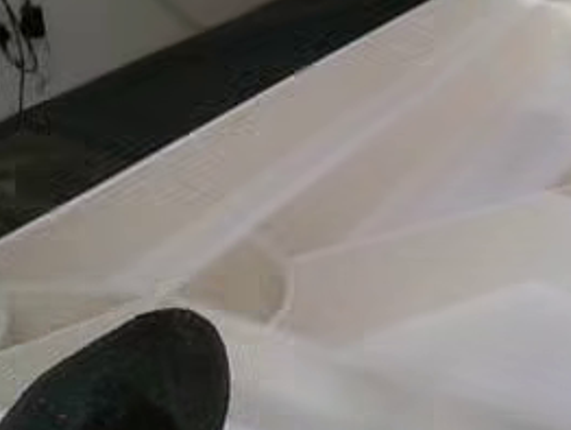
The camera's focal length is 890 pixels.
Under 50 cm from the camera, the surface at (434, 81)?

Yep

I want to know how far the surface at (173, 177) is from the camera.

0.27 m

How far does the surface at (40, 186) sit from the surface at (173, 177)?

0.12 m

